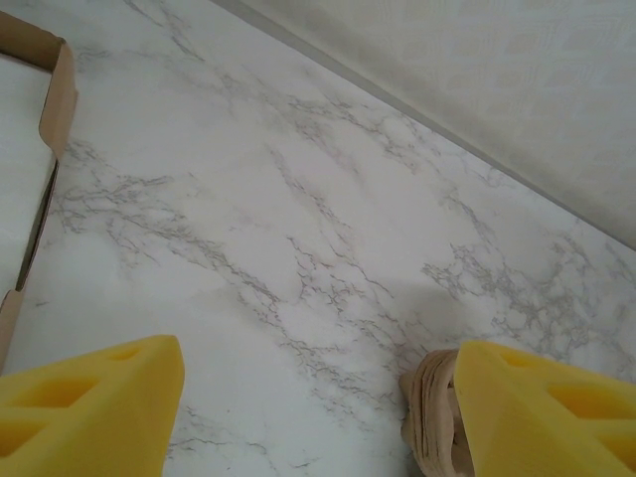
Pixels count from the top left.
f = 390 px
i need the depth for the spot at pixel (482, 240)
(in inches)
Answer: 18
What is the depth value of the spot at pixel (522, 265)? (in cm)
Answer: 49
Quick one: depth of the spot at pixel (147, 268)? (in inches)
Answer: 11
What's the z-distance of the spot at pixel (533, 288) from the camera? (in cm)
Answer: 49
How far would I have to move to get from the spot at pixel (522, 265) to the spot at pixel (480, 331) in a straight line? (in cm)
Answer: 12
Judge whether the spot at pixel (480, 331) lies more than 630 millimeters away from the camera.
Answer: No
